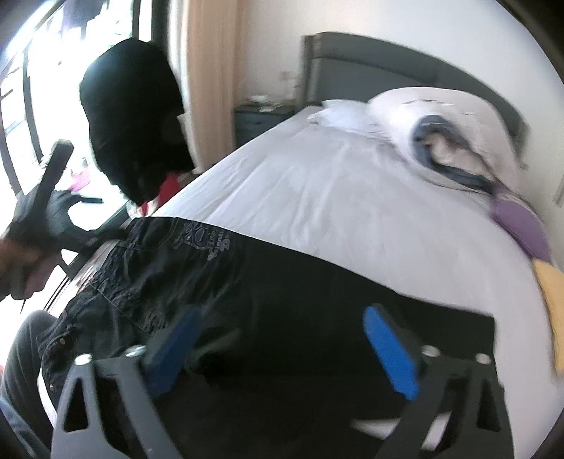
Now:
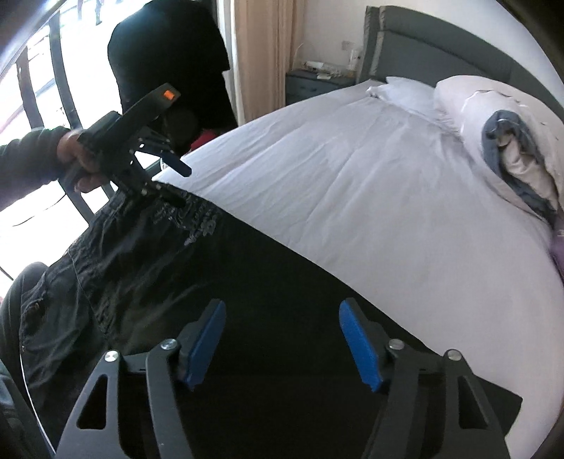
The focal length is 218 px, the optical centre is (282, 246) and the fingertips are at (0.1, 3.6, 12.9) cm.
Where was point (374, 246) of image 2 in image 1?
[342, 238]
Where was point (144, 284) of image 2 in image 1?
[185, 293]
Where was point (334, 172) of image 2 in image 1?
[299, 193]
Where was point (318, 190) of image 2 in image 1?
[291, 209]
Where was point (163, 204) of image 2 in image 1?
[179, 233]
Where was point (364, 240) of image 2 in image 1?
[334, 236]
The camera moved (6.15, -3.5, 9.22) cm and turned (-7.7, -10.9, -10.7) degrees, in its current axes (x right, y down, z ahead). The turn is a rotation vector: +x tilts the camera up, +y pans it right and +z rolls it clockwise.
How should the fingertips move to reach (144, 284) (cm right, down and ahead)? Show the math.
In image 1: (185, 293)
Lens distortion: too large to triangulate
Depth by eye ≈ 19.2 cm
Right of the camera ≈ -14.4 cm
Down from the camera ≈ 4.0 cm
Offset = (right, down, depth) - fingertips = (-14.4, 4.0, 19.2) - (0.1, 3.6, 12.9) = (-14.5, 0.4, 6.3) cm
If I closed now, would that point be between the fingertips? no
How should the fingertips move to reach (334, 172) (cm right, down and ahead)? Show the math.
In image 1: (299, 193)
Lens distortion: too large to triangulate
Depth by eye ≈ 30.0 cm
Right of the camera ≈ 7.7 cm
Down from the camera ≈ -10.9 cm
Offset = (right, down, depth) - fingertips = (7.7, -10.9, 30.0) - (0.1, 3.6, 12.9) = (7.6, -14.5, 17.1) cm
If I closed now, would that point be between the fingertips? no
